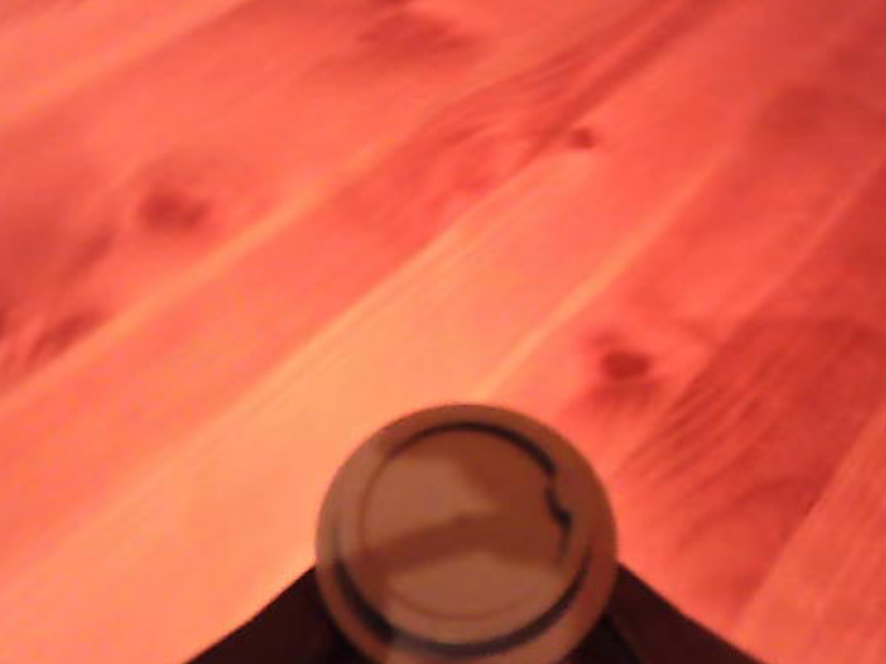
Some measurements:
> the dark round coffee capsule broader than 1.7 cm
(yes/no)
Yes
